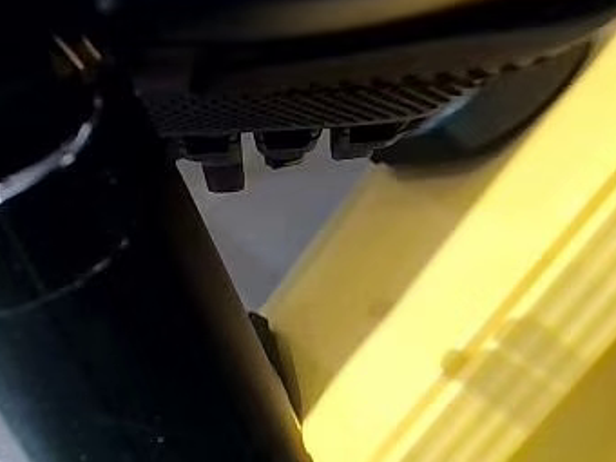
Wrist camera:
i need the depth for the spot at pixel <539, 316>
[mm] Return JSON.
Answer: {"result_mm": 277}
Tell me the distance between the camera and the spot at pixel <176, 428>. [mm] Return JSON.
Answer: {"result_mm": 65}
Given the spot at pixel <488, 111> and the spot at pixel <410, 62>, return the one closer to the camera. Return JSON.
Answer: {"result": "spot at pixel <410, 62>"}
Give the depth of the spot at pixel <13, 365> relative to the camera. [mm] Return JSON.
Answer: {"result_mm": 59}
